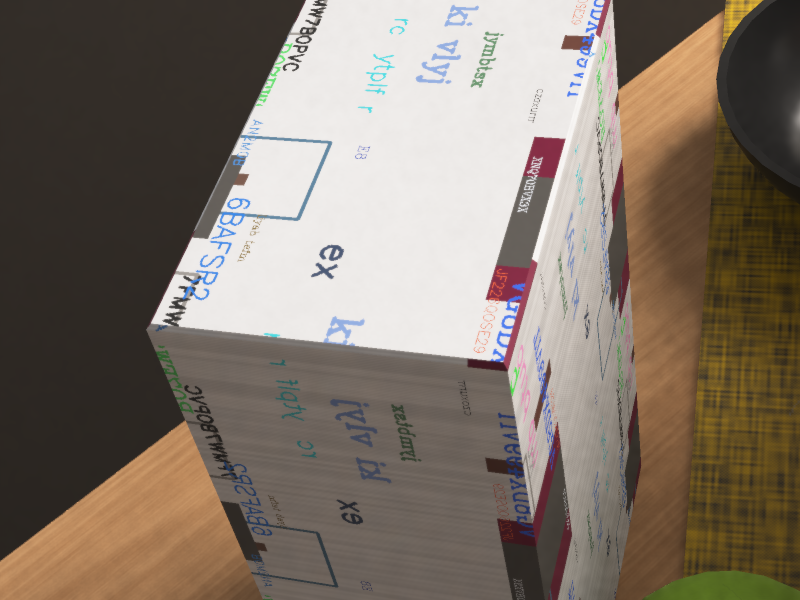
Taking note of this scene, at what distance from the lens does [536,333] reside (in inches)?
9.91

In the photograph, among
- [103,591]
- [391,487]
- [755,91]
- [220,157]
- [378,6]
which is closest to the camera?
[391,487]

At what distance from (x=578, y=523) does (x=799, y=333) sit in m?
0.144

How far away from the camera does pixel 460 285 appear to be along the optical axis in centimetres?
24.5

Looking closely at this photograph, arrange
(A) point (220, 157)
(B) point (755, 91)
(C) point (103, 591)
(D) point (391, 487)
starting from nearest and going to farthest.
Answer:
1. (D) point (391, 487)
2. (C) point (103, 591)
3. (B) point (755, 91)
4. (A) point (220, 157)

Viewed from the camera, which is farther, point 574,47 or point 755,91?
point 755,91

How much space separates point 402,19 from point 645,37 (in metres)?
0.657

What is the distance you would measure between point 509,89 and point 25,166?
0.419m

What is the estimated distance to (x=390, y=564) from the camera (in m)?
0.289

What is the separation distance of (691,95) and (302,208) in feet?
0.902

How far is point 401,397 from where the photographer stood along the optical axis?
0.246 metres

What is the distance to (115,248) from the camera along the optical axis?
0.712 m

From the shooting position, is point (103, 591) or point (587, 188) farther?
point (103, 591)

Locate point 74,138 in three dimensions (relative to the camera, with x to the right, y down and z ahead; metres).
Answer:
(-0.145, -0.072, 0.662)

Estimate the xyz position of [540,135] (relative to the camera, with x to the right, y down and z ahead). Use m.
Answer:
(0.025, -0.029, 0.266)

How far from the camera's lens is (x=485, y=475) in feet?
0.842

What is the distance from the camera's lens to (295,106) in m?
0.282

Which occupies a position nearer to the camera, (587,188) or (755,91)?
(587,188)

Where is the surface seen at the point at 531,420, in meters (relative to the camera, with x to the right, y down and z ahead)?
(0.023, 0.021, 0.255)

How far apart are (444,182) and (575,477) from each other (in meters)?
0.077

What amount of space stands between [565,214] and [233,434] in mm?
72

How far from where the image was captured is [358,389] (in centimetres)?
24.7

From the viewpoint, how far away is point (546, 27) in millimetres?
286
